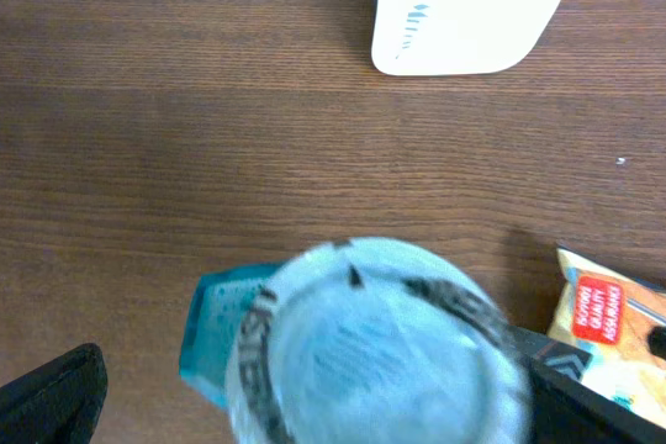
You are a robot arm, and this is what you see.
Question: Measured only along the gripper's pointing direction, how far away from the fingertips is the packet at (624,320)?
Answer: The packet at (624,320) is 64 mm ahead.

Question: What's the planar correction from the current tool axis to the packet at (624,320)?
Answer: It's 138 mm to the right and 36 mm down in the gripper's frame.

